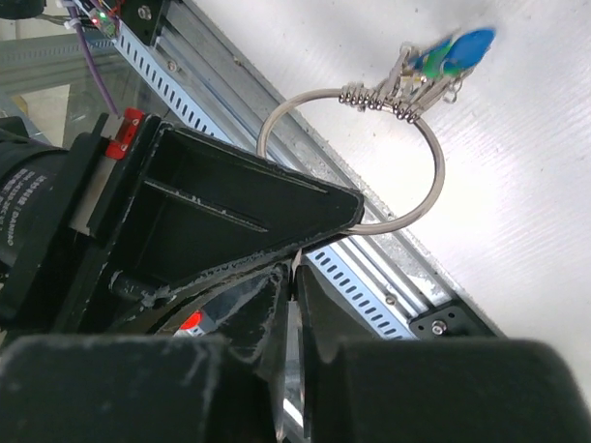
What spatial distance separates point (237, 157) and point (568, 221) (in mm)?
263

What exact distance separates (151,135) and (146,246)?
1.69 inches

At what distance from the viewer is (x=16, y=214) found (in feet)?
0.47

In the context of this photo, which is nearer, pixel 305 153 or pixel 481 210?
pixel 481 210

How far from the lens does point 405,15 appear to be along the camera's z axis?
0.885ft

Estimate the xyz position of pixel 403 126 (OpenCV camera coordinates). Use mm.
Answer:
(89, -78, 309)

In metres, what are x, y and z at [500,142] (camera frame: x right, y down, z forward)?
(0.152, -0.058, 0.276)

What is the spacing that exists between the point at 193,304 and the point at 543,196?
10.33 inches

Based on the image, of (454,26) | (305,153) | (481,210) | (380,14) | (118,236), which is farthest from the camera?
(305,153)

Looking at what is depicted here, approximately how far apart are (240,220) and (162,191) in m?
0.03

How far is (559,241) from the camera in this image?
0.939 feet

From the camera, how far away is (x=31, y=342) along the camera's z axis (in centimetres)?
3.4

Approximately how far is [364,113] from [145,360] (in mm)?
316

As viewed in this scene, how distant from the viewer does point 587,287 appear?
291 millimetres

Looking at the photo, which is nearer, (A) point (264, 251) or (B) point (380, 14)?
(A) point (264, 251)

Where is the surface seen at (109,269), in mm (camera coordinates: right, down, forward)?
(-68, 17, 136)

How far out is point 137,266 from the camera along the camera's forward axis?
148mm

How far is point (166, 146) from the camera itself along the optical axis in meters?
0.14

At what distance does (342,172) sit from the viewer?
1.202 feet

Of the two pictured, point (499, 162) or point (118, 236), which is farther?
point (499, 162)

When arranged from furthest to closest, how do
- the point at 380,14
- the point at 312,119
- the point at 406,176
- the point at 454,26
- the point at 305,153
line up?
the point at 305,153 > the point at 312,119 > the point at 406,176 > the point at 380,14 > the point at 454,26

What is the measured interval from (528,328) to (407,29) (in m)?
0.28

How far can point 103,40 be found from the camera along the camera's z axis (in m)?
0.47
